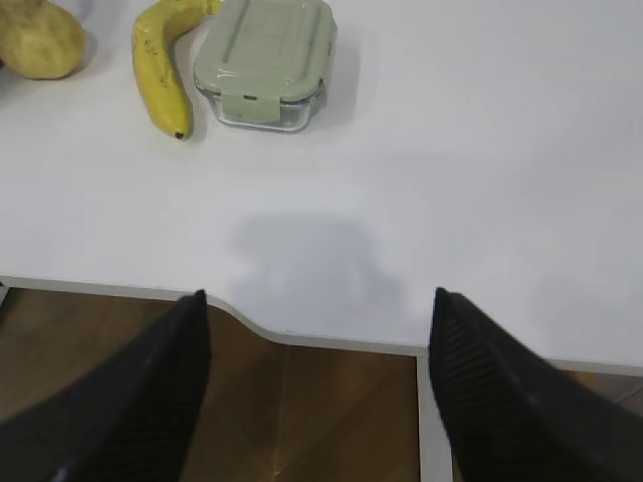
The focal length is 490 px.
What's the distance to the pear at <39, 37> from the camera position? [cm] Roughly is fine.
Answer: It's 42 cm away.
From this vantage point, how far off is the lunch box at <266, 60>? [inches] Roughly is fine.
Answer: Estimated at 16 in.
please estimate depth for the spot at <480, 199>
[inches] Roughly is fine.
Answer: The depth is 16 in.
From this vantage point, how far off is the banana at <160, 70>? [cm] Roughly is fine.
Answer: That's 43 cm.
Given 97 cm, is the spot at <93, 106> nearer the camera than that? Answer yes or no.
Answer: yes
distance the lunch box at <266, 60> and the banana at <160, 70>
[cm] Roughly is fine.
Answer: I'd say 10 cm.
